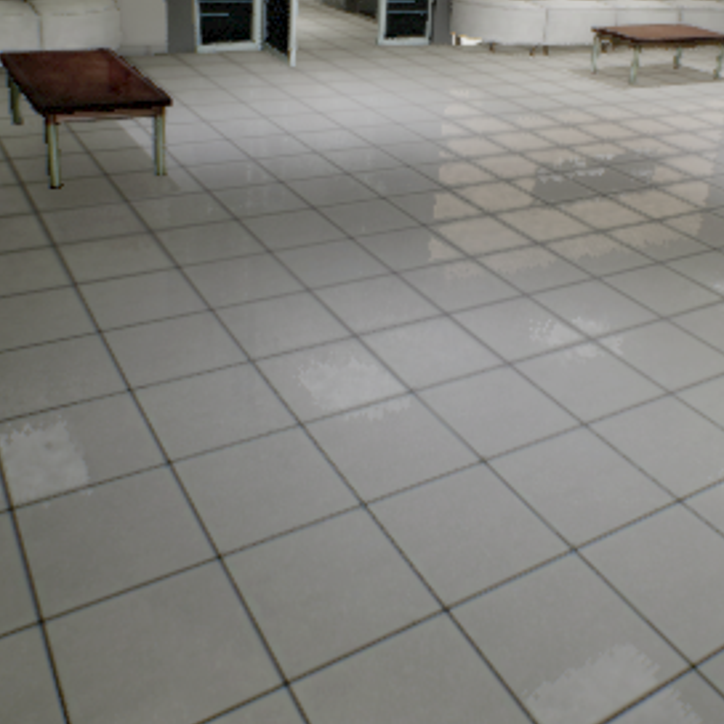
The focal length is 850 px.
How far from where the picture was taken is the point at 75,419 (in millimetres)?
3377

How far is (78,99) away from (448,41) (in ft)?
20.6

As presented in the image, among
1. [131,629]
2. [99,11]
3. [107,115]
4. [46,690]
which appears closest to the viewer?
[46,690]

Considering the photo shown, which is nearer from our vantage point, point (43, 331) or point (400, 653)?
point (400, 653)

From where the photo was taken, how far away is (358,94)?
779cm

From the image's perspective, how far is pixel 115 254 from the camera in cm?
459

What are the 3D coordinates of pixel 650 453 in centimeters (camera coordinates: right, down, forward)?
(112, 33, 330)

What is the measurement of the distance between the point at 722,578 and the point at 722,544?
0.53 feet

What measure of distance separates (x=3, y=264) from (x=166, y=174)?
151 centimetres

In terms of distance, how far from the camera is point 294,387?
3.60 metres

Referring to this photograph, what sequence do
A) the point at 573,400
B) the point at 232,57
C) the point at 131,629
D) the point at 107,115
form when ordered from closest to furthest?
1. the point at 131,629
2. the point at 573,400
3. the point at 107,115
4. the point at 232,57

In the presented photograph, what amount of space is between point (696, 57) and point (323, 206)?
7834 mm

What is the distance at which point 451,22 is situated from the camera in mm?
10027

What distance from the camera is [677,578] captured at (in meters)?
2.78

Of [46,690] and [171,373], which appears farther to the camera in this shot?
[171,373]

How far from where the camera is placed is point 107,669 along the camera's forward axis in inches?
97.6

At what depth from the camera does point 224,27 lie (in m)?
8.97

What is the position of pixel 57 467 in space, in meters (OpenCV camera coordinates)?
(-1.02, 0.32, 3.15)

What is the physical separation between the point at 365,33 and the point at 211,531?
358 inches

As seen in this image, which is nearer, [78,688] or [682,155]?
[78,688]

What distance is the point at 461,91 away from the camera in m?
8.14

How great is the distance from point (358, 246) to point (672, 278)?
1783 mm

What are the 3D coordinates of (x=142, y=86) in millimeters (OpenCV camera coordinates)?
(-1446, -1855, 5564)
